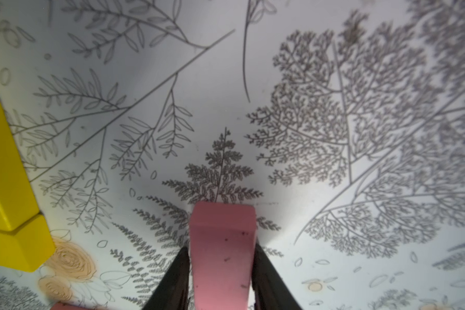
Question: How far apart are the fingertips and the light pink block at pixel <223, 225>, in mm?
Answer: 30

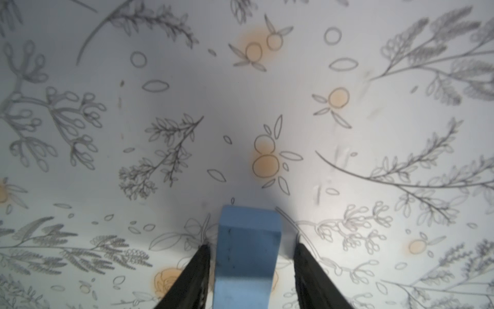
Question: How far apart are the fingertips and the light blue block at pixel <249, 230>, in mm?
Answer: 24

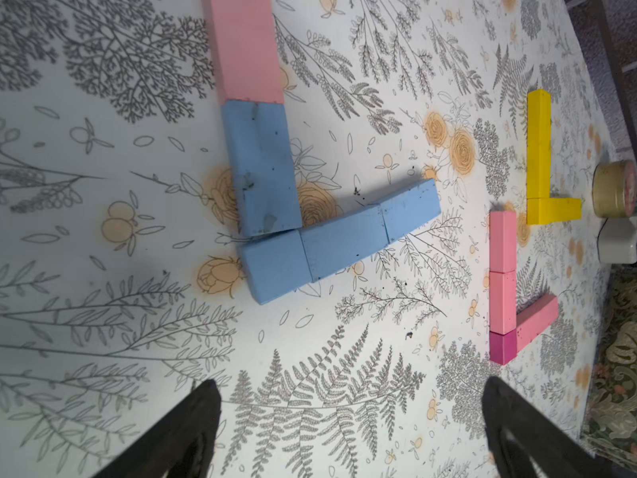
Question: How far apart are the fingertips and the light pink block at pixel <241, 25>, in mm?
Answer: 154

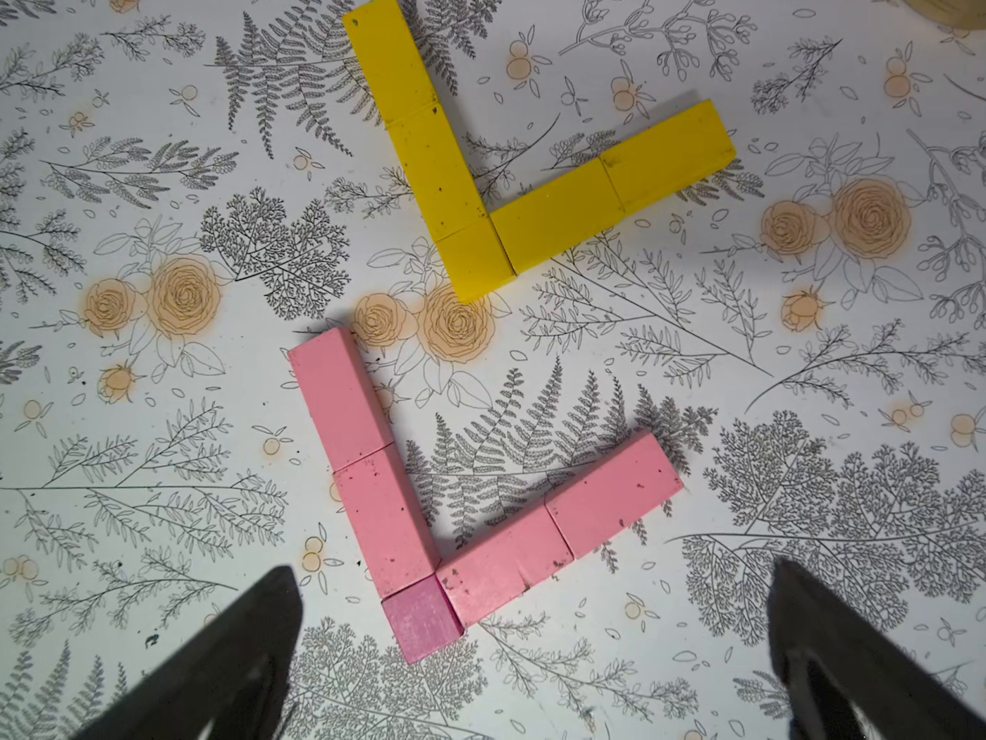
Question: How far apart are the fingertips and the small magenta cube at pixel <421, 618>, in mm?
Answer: 163

